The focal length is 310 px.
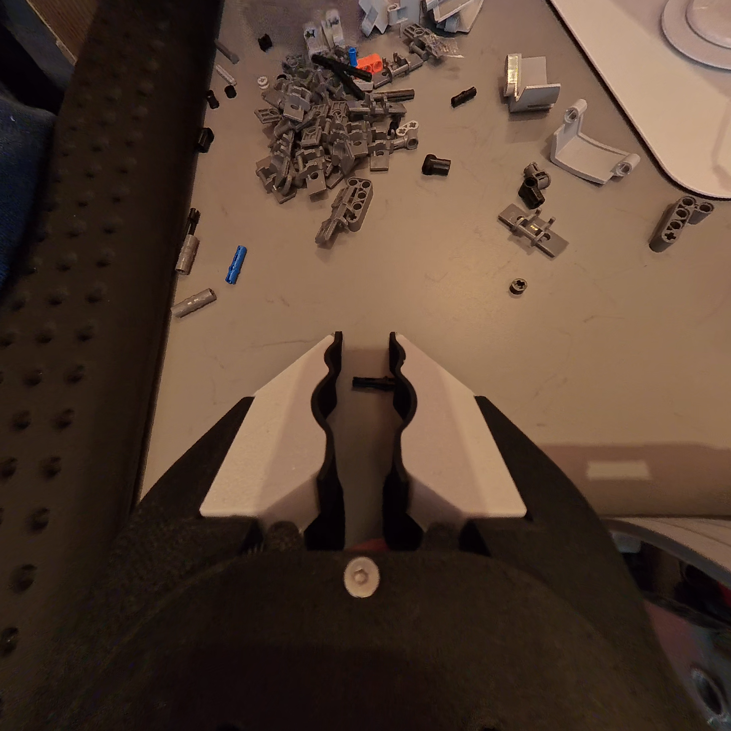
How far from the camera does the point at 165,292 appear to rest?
0.582 feet

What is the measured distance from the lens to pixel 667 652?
0.248 feet

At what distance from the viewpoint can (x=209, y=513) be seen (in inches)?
2.45

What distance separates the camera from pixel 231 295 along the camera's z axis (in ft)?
0.589

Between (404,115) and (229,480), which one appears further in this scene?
(404,115)

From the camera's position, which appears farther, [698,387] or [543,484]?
[698,387]

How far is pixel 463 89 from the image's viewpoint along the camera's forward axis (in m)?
0.204

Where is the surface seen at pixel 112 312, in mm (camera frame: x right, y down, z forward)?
(-132, -27, 160)

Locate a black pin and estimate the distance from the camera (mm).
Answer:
(372, 381), 152 mm

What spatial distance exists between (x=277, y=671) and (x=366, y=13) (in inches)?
13.42

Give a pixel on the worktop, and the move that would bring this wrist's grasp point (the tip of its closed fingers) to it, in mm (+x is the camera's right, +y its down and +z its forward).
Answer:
(395,276), offset (16, -35, 19)

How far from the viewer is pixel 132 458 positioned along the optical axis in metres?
0.150

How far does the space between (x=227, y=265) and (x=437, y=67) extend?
0.655 ft

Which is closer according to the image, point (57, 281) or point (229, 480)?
point (229, 480)

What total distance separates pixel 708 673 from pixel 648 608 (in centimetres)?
1.7

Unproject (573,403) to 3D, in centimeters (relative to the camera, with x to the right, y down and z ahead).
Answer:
(9.7, 1.8, 14.3)

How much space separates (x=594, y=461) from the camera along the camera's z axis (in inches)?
5.31

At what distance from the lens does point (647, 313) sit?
150mm

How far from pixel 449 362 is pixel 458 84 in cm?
19.5
